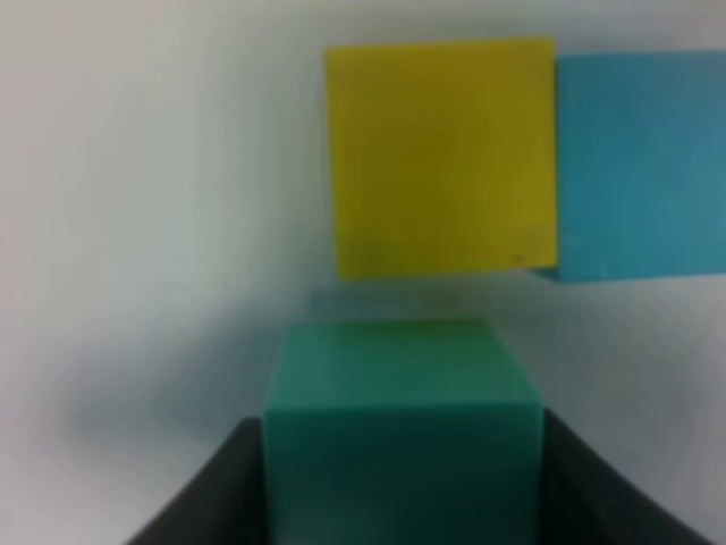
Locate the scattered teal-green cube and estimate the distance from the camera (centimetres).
(403, 419), 11.4 centimetres
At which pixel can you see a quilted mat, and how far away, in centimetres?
I can't see the quilted mat here.
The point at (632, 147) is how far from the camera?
12.2 centimetres.
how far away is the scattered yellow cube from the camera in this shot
11.9 centimetres.
